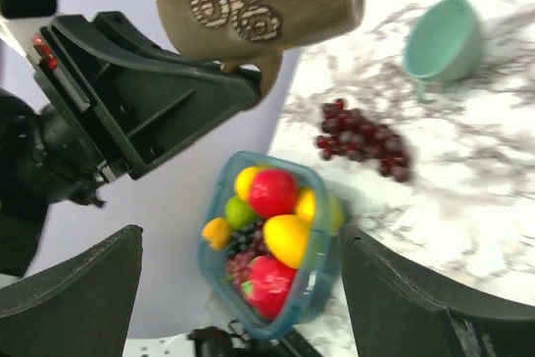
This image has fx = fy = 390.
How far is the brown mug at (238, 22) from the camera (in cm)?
17.2
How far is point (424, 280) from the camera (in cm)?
8.8
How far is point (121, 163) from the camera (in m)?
0.23
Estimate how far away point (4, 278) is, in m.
0.31
